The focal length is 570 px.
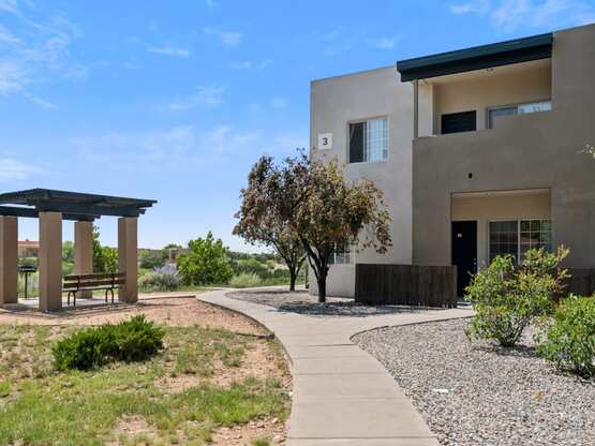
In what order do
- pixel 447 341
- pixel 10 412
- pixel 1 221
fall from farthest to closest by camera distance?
pixel 1 221
pixel 447 341
pixel 10 412

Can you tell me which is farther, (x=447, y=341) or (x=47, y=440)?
(x=447, y=341)

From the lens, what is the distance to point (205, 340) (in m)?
11.0

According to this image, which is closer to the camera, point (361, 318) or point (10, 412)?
point (10, 412)

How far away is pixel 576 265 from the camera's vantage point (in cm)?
1534

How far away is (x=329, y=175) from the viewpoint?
16782 mm

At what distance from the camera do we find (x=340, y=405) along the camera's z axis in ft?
19.1

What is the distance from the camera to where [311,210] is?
15.6 metres

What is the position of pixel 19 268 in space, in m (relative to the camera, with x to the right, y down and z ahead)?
(-9.92, 1.63, 20.43)

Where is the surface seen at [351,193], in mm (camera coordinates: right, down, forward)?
(1546, -850, 16486)

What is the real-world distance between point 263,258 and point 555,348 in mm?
71038

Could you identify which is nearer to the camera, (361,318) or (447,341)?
(447,341)

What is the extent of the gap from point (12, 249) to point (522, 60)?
1734cm

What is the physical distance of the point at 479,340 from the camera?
10355 mm

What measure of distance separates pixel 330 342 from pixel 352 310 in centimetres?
581

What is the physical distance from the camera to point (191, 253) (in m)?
31.5

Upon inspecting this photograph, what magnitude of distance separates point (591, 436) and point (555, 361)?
108 inches

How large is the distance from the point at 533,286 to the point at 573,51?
31.2ft

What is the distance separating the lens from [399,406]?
5.79 meters

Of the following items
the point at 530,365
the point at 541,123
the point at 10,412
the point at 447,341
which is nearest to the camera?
the point at 10,412

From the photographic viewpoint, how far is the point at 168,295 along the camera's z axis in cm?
2276

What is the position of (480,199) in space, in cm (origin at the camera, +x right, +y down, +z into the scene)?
(614, -77, 1915)

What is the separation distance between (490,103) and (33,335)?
14576 mm
